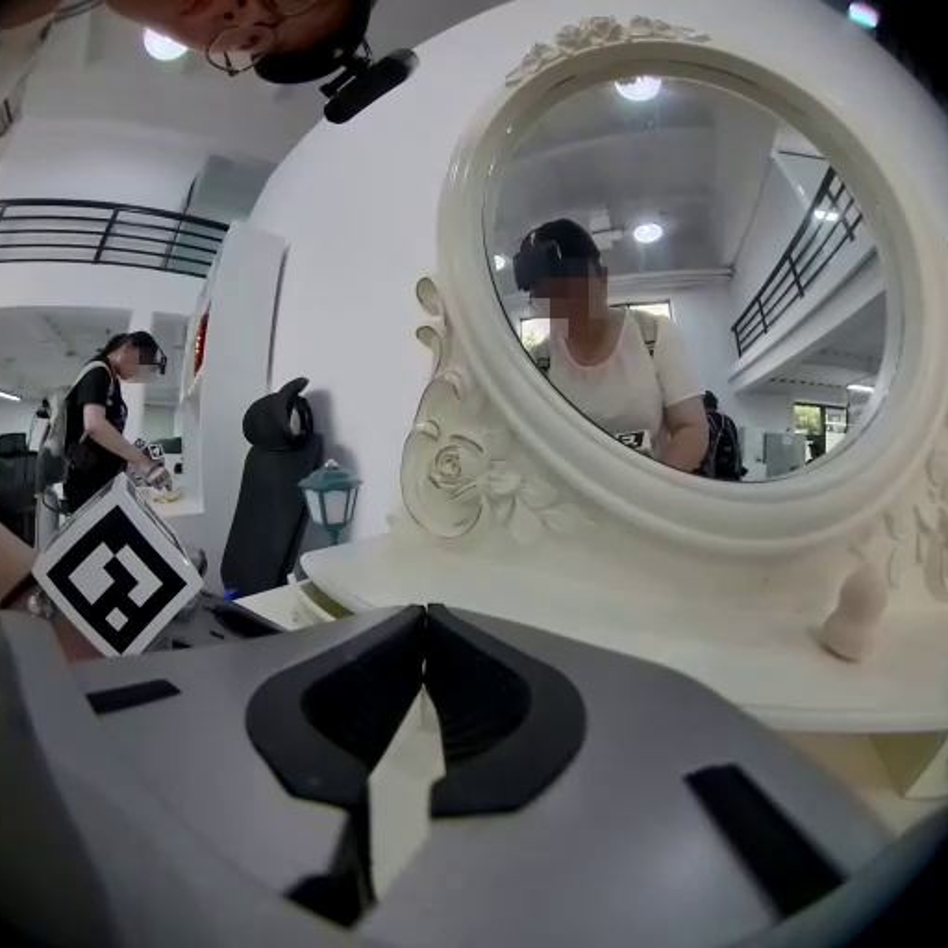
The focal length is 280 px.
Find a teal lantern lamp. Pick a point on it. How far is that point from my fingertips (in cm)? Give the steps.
Where the fingertips would meet: pixel (419, 599), depth ~ 10.7 cm
Teal lantern lamp: pixel (330, 489), depth ~ 32.8 cm
Ahead = object depth - fingertip depth = 32.8 - 10.7 = 22.1 cm
Right of the fingertips ~ -12.2 cm
Down from the fingertips ~ -2.7 cm
Total distance = sqrt(ahead**2 + right**2 + down**2) = sqrt(22.1**2 + (-12.2)**2 + (-2.7)**2) = 25.4 cm
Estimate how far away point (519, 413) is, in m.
0.24
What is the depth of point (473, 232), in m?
0.27
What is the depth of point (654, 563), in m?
0.19
